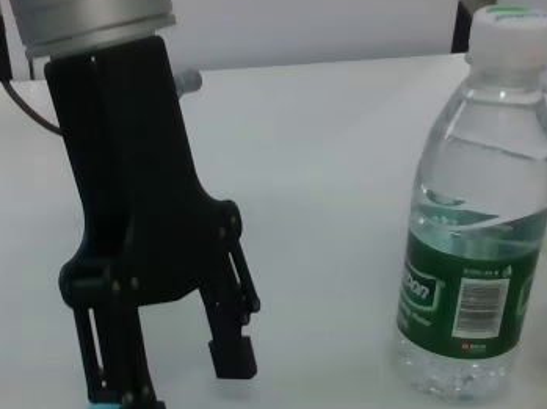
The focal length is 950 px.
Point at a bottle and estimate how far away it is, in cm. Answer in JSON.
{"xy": [485, 180], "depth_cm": 39.1}
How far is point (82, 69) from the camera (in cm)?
33.8
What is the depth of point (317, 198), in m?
0.640
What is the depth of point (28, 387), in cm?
46.1
